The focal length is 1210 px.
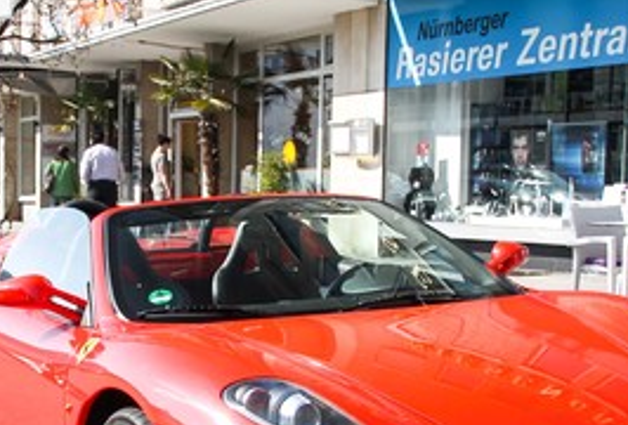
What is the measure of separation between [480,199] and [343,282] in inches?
456

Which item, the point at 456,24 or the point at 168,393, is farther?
the point at 456,24

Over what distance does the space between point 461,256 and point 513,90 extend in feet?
35.0

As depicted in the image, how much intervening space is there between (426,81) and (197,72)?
545 cm

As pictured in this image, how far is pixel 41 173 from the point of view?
30.1 meters

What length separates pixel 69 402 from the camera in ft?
12.8

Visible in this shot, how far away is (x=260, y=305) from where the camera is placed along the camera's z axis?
13.5 ft

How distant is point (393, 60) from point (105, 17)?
7.67 meters

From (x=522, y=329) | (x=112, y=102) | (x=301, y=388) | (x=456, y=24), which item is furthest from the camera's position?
(x=112, y=102)

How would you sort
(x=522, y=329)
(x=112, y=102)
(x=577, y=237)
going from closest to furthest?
(x=522, y=329) < (x=577, y=237) < (x=112, y=102)

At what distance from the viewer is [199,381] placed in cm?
335

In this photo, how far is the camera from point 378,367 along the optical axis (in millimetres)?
3449

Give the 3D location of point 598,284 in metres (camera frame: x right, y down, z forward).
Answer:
(2.84, 0.73, 12.40)

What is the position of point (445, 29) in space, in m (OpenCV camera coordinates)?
(1.67, -2.35, 15.83)

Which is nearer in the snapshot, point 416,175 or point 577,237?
point 577,237

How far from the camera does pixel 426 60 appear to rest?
16.2 m

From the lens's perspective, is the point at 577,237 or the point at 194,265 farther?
the point at 577,237

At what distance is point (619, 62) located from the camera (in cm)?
1343

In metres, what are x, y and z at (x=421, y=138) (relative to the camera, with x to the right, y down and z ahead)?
(1.44, -1.00, 16.64)

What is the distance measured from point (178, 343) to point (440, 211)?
12.9 meters

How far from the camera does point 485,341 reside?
377 centimetres

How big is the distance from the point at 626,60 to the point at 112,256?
1012 centimetres

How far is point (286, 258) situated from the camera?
4401mm
